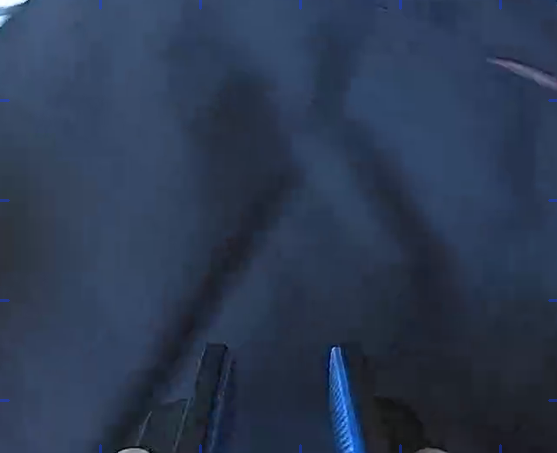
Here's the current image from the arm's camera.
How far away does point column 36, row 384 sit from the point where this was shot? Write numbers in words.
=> Seventeen centimetres
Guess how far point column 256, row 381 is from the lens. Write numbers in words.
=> Fifteen centimetres
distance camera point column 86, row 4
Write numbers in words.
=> Twenty-four centimetres
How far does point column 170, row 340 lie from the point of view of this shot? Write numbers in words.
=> Seventeen centimetres
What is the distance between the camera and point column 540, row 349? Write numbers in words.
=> Fourteen centimetres
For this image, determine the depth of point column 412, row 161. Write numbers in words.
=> Seventeen centimetres
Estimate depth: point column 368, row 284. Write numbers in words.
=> Sixteen centimetres
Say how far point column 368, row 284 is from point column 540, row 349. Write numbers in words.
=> Six centimetres
